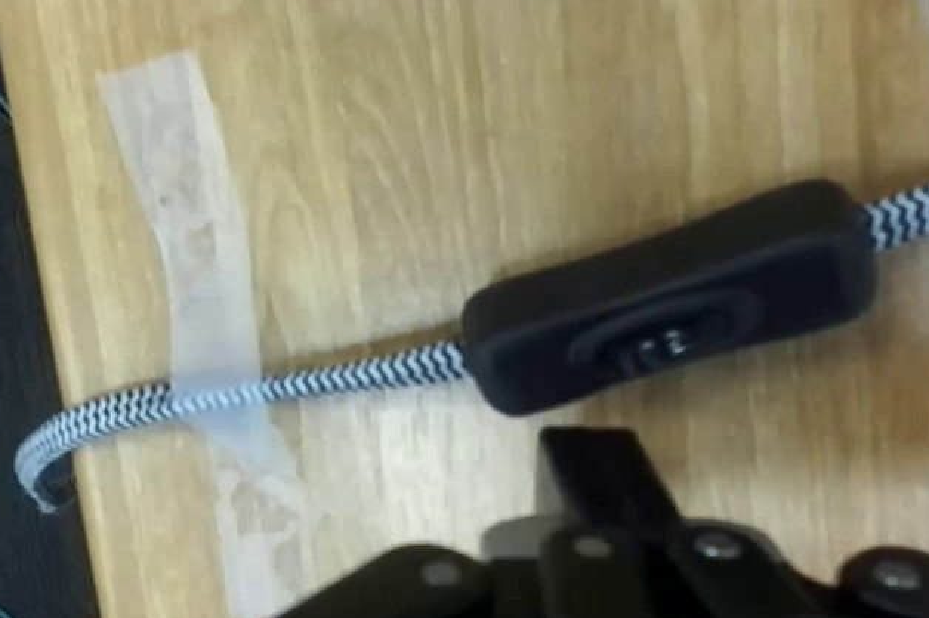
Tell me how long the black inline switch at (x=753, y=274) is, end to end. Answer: 5.6 centimetres
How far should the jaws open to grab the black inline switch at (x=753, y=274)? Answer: 1.8 centimetres
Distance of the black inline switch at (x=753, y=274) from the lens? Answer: 14.3 centimetres
